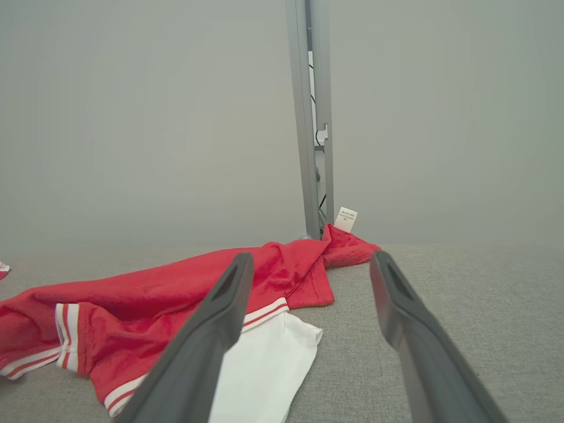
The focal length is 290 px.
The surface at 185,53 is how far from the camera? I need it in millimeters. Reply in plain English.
It's 604 millimetres away.
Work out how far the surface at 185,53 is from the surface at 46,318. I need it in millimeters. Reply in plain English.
About 534 millimetres apart.
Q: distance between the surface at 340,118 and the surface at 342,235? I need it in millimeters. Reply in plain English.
I get 325 millimetres.
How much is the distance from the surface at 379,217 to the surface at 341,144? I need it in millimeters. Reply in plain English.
Estimated: 197 millimetres.
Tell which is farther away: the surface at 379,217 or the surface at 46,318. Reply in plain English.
The surface at 379,217.
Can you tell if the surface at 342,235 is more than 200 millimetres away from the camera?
yes
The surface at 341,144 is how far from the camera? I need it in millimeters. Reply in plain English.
633 millimetres or so.
